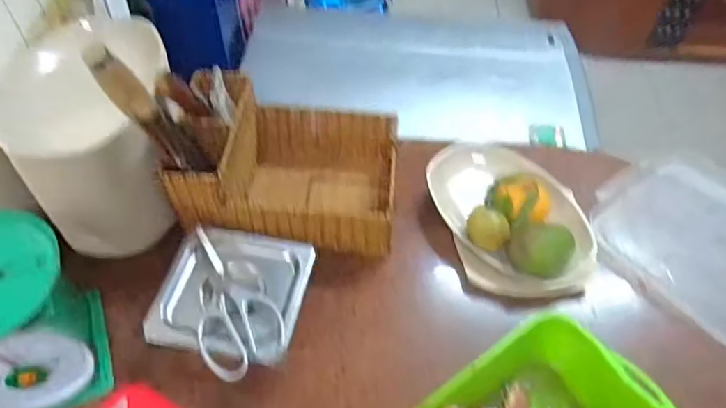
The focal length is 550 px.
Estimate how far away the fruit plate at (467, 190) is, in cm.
77.9
